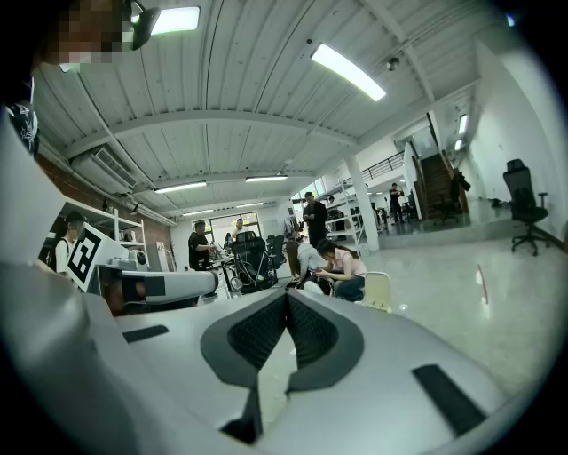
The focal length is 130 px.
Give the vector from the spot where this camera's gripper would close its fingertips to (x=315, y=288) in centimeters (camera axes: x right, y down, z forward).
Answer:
(31.0, 60.3, 119.0)

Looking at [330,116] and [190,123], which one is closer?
[190,123]

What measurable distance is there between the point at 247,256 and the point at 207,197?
11.946 feet

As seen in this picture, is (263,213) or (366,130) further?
(263,213)

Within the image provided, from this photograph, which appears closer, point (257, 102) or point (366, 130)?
point (257, 102)

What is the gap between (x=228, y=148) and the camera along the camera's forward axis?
2.350 m

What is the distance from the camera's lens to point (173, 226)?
4.487m

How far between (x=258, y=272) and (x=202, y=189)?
11.665 feet

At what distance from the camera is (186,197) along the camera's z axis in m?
3.852

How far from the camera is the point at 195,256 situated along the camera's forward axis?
7.232 feet

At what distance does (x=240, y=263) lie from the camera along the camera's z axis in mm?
1596

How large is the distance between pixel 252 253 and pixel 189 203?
4.018 metres

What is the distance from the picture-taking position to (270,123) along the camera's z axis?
1.776m

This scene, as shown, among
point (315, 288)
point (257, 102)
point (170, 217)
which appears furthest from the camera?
point (170, 217)

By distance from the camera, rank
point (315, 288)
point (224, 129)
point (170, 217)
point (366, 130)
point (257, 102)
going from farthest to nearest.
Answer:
point (170, 217) > point (366, 130) > point (224, 129) > point (257, 102) > point (315, 288)

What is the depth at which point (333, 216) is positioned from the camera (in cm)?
374.1

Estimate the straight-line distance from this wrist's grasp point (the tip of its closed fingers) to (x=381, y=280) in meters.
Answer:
0.879

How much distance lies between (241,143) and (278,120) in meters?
0.887

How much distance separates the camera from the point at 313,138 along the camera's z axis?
2639 mm

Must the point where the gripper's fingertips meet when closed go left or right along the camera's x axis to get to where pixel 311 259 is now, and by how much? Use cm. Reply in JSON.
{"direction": "right", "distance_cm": 35.5}

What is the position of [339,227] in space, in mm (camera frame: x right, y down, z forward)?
(1613, 86, 3899)

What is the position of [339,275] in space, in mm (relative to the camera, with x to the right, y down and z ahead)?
(572, 538, 1338)

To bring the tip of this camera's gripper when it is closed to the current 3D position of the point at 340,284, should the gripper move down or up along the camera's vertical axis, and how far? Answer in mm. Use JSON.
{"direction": "down", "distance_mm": 576}

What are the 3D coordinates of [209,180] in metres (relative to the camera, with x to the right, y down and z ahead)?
(-1.928, -1.117, 3.027)

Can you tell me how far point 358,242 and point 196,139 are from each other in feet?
13.059

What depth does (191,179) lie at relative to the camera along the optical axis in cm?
280.9

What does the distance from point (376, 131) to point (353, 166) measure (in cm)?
104.3
